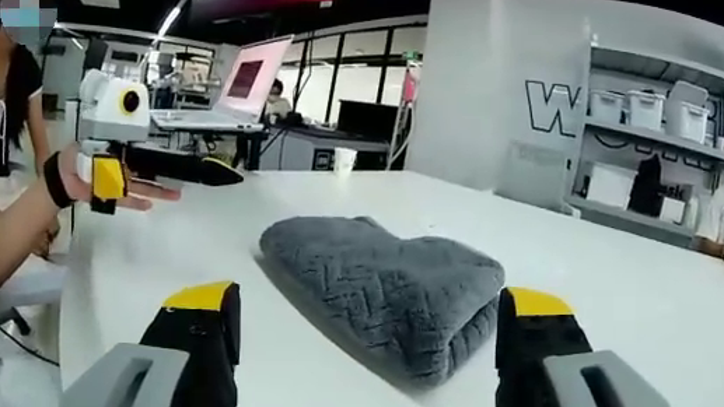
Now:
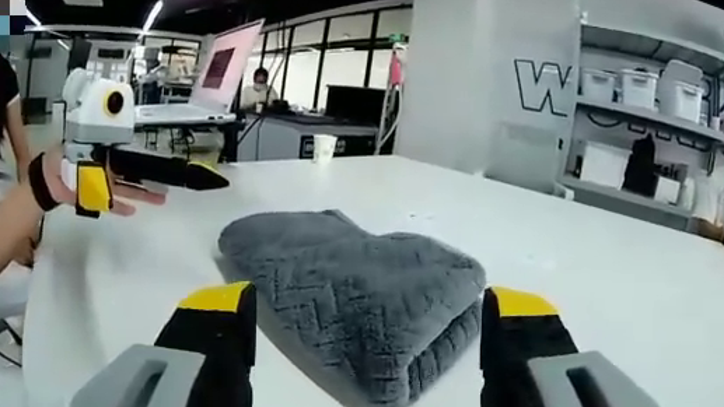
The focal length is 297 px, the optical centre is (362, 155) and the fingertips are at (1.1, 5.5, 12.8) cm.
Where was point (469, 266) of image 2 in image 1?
[491, 265]
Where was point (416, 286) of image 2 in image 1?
[449, 278]
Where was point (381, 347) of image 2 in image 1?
[428, 324]
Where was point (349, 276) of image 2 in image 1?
[392, 269]
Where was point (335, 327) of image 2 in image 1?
[383, 312]
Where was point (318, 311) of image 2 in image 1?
[367, 298]
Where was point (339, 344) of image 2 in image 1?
[388, 326]
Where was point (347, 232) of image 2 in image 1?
[381, 236]
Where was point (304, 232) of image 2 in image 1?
[344, 234]
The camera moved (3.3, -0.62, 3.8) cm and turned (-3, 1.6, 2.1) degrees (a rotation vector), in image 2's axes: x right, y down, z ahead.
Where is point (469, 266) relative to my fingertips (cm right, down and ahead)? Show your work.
In image 1: (491, 265)
Lens distortion: too large to triangulate
Estimated depth ≈ 23.7 cm
Right of the camera ≈ 9.4 cm
Down from the camera ≈ 9.8 cm
Offset = (right, down, depth) − fingertips = (9.4, 9.8, 23.7) − (1.1, 5.5, 12.8) = (8.3, 4.3, 10.9) cm
Would the fingertips close on that exact spot? no
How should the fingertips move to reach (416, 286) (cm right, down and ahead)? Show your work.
In image 1: (449, 278)
Lens distortion: too large to triangulate
Estimated depth ≈ 20.0 cm
Right of the camera ≈ 4.0 cm
Down from the camera ≈ 9.6 cm
Offset = (right, down, depth) − fingertips = (4.0, 9.6, 20.0) − (1.1, 5.5, 12.8) = (2.9, 4.1, 7.2) cm
Would the fingertips close on that exact spot? no
